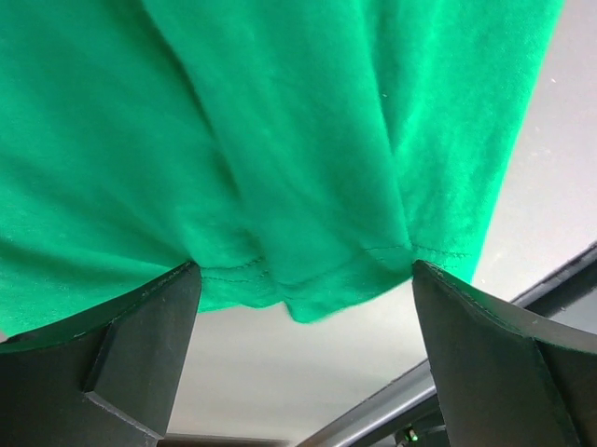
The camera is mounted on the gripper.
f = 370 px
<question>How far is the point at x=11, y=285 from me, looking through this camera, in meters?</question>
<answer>0.147 m, roughly.</answer>
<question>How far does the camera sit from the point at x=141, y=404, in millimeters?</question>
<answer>97 mm from the camera.</answer>
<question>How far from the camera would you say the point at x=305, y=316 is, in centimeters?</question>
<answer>Its depth is about 17.5 cm.</answer>
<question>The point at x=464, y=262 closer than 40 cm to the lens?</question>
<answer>yes</answer>
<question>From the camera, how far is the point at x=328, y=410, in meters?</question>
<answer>Maybe 0.282 m.</answer>
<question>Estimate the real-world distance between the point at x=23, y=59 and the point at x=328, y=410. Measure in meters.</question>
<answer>Somewhere around 0.282 m.</answer>
